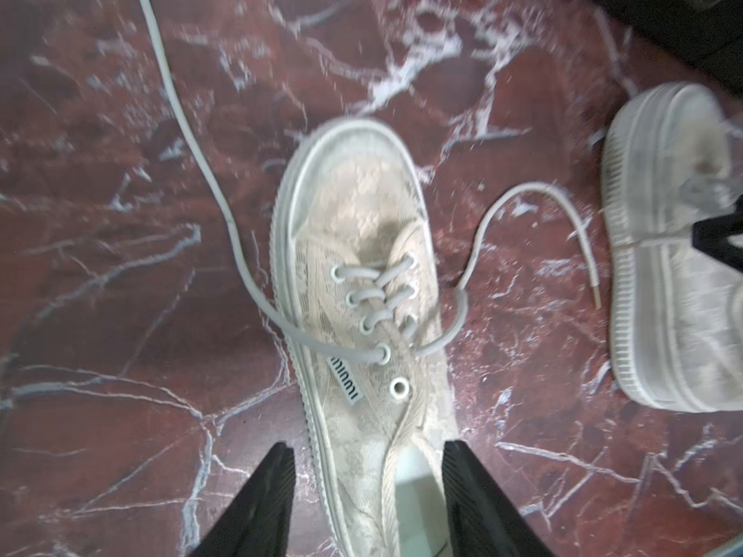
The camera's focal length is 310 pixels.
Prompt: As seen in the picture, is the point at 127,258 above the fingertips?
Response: Yes

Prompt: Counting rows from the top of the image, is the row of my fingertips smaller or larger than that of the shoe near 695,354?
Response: Larger

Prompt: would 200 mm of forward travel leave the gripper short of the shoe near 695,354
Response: No

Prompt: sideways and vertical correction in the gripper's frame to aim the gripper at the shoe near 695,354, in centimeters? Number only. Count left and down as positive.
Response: -23.4, 5.8

